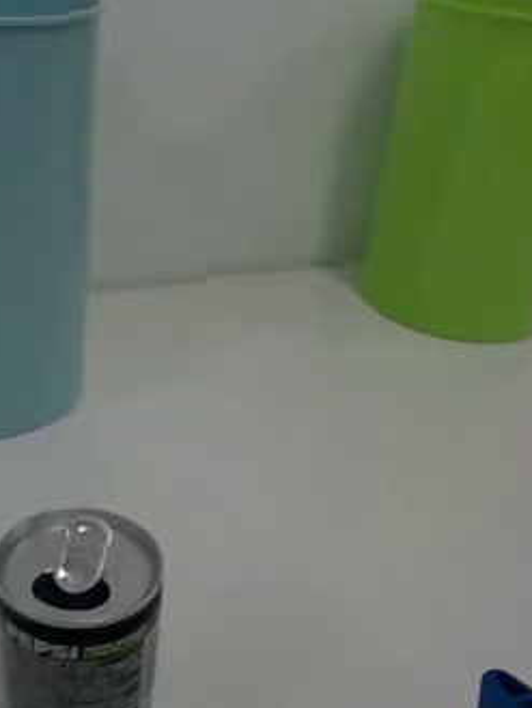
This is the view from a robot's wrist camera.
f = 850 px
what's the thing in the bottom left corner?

An opened Pepsi can

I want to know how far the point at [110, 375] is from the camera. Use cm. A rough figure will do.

Around 56 cm.

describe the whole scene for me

A white surface meets a pale wall, with a light blue container on the left and a bright green one on the right. An opened drink can stands in the near left corner, and a bit of something dark blue pokes in at the bottom right. The middle of the surface is empty.

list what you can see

A light blue bin, a green bin, an opened drink can and part of a dark blue object on a white surface.

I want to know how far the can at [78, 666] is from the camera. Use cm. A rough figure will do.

Somewhere near 23 cm.

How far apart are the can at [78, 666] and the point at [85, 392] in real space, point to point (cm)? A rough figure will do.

The distance is about 32 cm.

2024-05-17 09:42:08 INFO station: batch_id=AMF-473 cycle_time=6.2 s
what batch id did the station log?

AMF-473

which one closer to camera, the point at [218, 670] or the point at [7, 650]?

The point at [7, 650] is nearer the lens.

